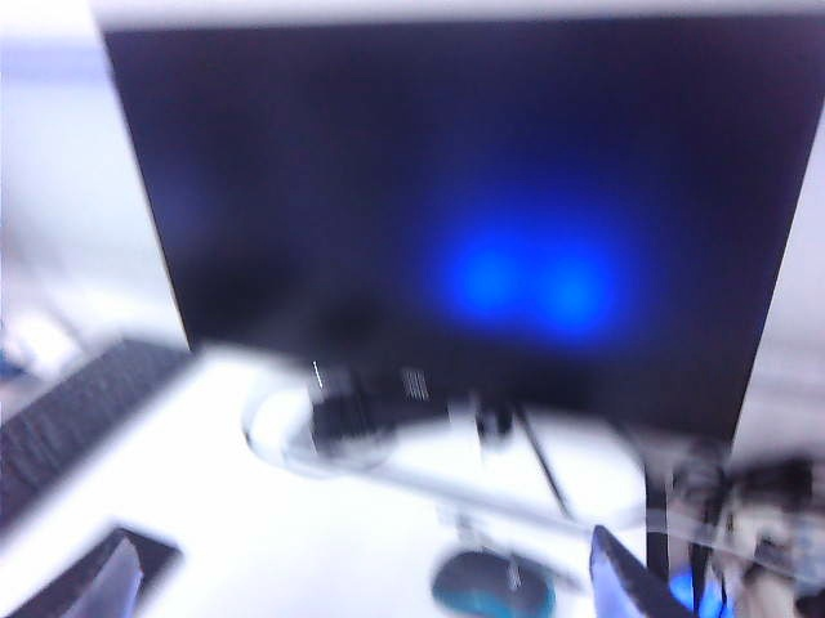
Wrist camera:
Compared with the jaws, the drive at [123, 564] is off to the left.
